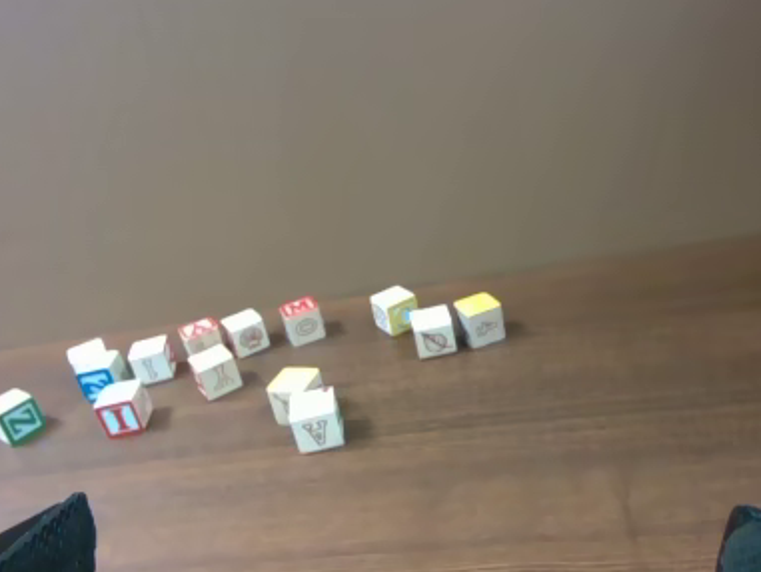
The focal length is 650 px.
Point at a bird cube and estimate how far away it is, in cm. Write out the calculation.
Position in the image: (10, 411)
Opposite edges: (1, 394), (25, 438)
Apparent size = √((25 − 1)² + (438 − 394)²) = 50 px
Real size ≈ 4.0 cm
Depth = focal length × real size ÷ apparent size = 650 × 4.0 ÷ 50 = 52.0 cm
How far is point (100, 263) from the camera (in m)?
0.651
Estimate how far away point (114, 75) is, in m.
0.570
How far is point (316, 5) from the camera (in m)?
0.537
